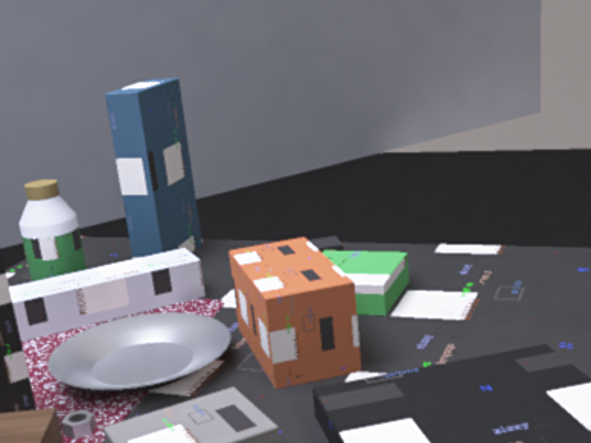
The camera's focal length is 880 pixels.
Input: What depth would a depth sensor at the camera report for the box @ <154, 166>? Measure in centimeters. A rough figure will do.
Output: 88 centimeters
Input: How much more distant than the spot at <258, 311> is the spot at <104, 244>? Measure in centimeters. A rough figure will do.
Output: 39 centimeters
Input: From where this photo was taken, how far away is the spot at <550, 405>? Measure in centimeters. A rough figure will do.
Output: 52 centimeters
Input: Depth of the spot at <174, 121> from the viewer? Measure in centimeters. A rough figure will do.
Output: 92 centimeters
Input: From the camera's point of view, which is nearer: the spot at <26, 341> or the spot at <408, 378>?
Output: the spot at <408, 378>
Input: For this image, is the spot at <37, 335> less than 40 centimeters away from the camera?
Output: no
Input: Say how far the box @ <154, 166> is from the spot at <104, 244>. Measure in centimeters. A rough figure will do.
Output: 18 centimeters
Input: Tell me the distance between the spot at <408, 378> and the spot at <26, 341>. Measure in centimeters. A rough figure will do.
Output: 36 centimeters
